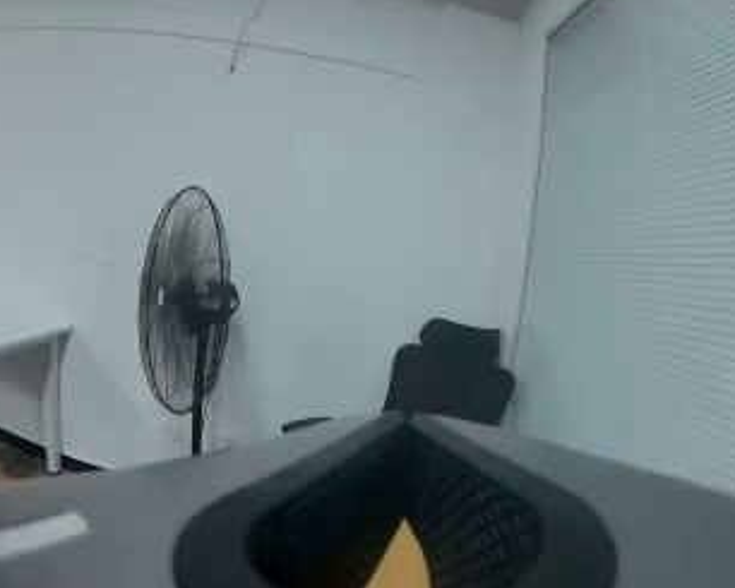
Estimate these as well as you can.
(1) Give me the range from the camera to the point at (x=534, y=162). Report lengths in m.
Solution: Around 1.30 meters
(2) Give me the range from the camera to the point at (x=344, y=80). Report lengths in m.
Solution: Around 1.46 meters
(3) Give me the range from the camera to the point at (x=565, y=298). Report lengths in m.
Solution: Around 1.07 meters
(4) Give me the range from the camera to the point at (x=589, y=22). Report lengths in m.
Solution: Around 0.95 meters
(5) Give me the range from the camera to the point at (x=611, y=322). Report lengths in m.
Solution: Around 0.86 meters
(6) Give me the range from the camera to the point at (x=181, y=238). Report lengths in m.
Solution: Around 1.44 meters
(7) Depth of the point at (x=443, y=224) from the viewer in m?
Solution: Around 1.55 meters
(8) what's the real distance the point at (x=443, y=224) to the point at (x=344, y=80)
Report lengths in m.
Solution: Around 0.80 meters
